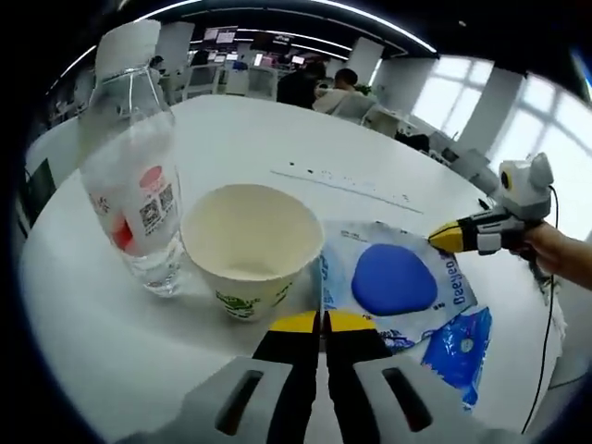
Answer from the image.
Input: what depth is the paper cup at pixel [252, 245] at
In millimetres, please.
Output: Close to 139 millimetres.
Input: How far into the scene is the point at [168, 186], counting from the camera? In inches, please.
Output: Estimated at 3.1 inches.
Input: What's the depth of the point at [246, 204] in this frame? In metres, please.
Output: Approximately 0.117 metres.
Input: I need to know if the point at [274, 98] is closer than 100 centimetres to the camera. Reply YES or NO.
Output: NO
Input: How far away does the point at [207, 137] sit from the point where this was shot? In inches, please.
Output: The point at [207, 137] sits about 12.5 inches away.
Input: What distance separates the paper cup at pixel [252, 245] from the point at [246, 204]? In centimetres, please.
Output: It's about 3.5 centimetres.
